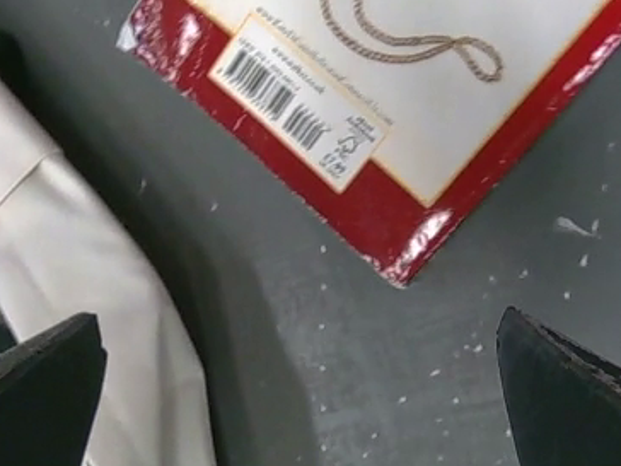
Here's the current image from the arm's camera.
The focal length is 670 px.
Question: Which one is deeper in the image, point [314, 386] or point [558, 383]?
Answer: Point [314, 386] is the farther one.

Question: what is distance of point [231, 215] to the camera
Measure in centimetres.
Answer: About 25.2 centimetres from the camera.

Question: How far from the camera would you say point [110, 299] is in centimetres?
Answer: Looks like 23.3 centimetres.

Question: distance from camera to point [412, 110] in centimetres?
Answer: 20.3 centimetres or so.

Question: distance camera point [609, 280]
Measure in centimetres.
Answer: Point [609, 280] sits about 19.9 centimetres away.

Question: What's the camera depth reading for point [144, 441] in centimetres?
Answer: About 22.1 centimetres from the camera.

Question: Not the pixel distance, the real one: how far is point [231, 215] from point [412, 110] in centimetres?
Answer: It comes to 8.3 centimetres.

